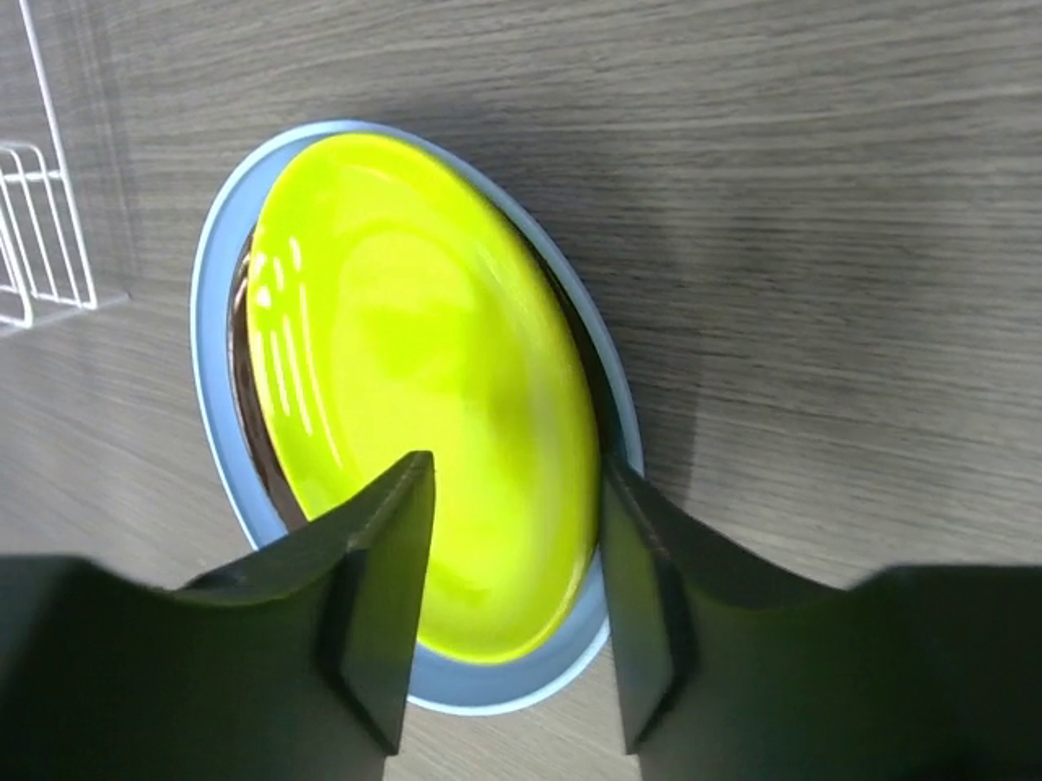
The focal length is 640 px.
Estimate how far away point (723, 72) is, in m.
0.143
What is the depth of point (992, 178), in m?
0.121
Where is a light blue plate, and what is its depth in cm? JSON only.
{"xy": [443, 684], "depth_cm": 22.3}
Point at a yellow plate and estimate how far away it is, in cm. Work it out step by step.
Location: (411, 332)
Edge pixels: (319, 142), (529, 650)
Span in the image = √((529 − 319)² + (650 − 142)²) = 550 px
Physical span ≈ 14.4 cm
Depth = focal length × physical span ÷ span in the image = 640 × 14.4 ÷ 550 = 16.8 cm
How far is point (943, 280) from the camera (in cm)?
12.9
